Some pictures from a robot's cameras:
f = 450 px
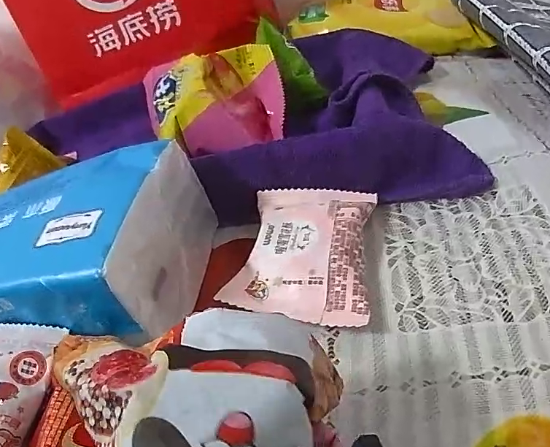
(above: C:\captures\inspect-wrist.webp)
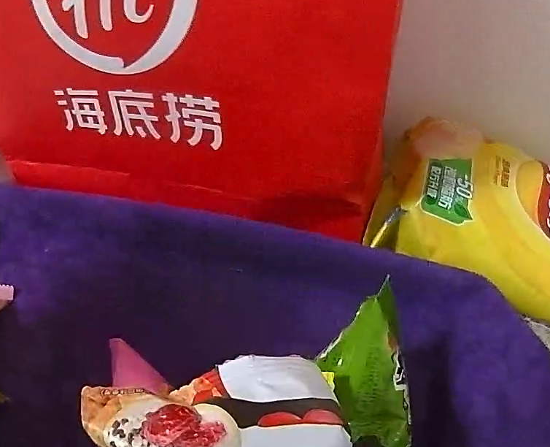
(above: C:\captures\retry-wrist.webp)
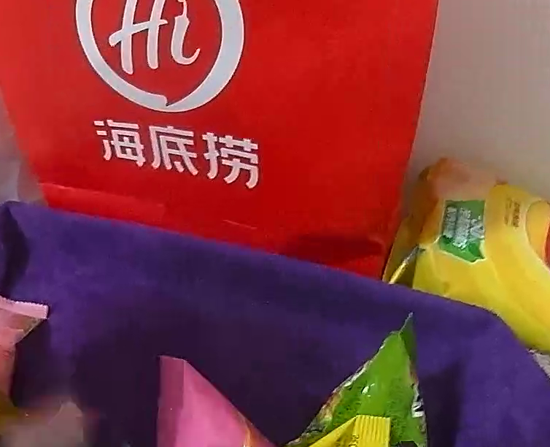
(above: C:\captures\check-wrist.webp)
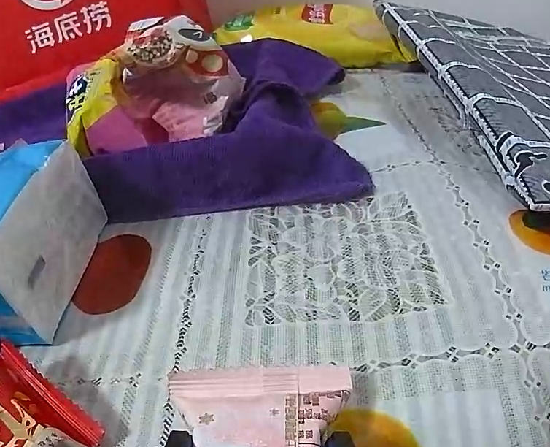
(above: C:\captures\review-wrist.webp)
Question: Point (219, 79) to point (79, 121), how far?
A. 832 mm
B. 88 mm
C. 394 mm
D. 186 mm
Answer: B

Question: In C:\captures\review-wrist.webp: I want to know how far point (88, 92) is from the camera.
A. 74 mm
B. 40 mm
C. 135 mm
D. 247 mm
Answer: D

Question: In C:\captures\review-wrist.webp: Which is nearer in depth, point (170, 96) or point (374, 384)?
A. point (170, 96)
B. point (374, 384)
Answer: B

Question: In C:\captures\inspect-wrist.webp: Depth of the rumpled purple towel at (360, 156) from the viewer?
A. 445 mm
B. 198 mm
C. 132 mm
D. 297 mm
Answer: B

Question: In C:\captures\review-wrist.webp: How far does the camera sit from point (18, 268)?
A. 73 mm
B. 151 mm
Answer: B

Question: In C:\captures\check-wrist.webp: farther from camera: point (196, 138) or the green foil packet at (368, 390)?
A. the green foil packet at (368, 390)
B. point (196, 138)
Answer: B

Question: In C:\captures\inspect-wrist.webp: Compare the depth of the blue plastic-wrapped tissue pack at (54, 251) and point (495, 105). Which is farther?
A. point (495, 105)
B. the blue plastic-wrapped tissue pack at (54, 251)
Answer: A

